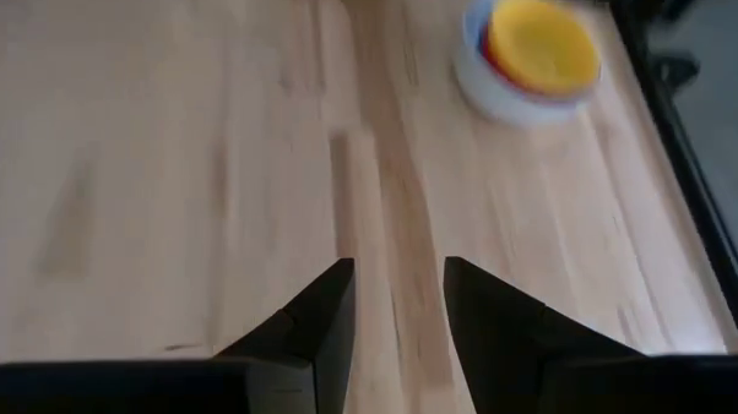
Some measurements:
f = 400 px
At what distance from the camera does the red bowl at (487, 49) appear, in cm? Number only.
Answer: 37.7
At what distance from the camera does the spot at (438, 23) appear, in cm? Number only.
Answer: 45.2
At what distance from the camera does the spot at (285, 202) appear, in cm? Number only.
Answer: 33.5
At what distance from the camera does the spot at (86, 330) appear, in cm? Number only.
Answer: 26.8
